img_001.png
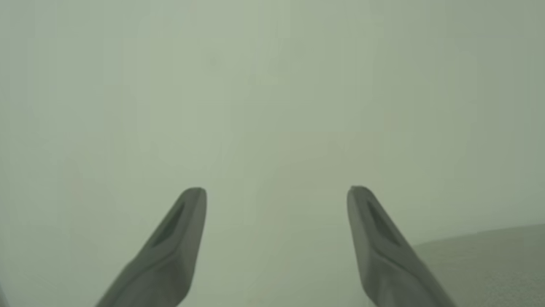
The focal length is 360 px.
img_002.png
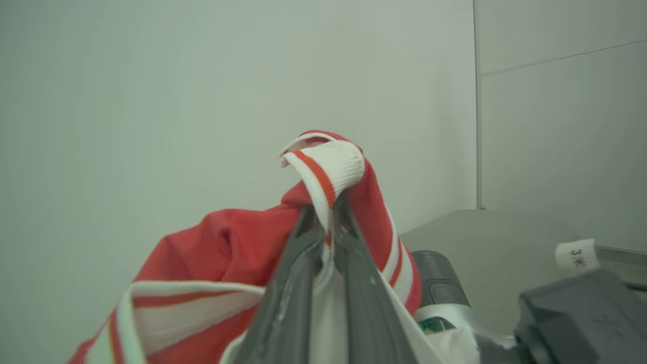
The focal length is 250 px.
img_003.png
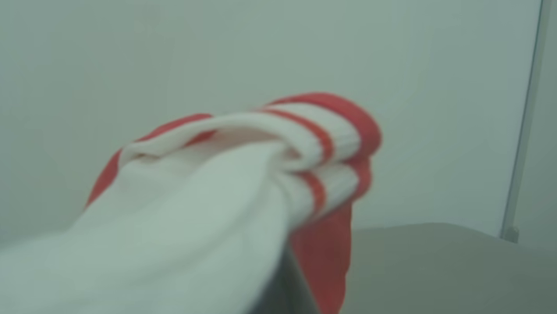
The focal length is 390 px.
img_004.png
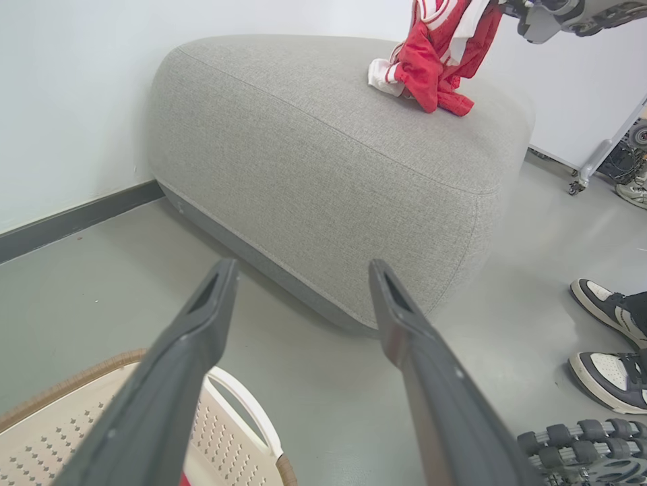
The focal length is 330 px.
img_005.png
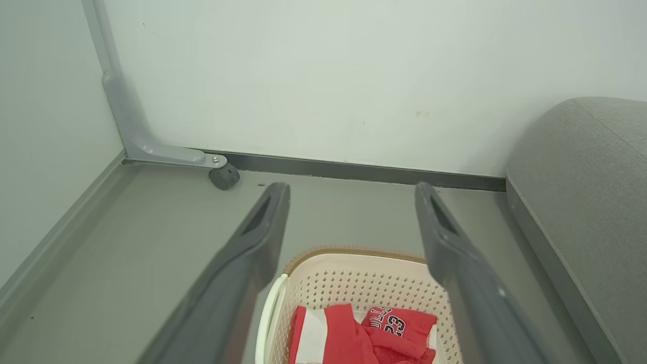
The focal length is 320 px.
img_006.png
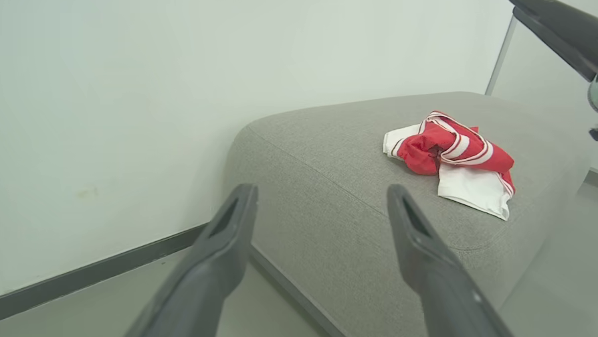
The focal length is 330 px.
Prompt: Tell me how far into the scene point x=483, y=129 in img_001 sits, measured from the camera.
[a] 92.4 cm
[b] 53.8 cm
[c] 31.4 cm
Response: b

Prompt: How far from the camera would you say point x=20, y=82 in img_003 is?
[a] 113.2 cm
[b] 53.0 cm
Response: b

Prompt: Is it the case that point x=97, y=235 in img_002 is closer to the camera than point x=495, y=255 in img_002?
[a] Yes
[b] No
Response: a

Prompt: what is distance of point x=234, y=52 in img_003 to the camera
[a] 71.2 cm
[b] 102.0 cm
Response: a

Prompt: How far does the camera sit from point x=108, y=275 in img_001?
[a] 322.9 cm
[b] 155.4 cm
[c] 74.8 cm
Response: c

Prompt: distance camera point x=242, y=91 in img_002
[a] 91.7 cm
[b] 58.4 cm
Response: b

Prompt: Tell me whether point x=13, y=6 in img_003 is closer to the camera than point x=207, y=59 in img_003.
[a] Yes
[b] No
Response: a

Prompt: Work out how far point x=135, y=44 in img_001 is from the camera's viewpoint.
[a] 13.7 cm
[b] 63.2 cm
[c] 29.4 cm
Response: b

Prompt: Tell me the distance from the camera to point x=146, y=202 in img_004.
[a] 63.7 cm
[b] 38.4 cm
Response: a

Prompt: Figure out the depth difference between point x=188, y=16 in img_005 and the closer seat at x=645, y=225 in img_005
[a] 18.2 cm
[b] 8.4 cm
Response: a

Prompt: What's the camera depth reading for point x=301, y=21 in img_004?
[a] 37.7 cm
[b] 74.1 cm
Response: b

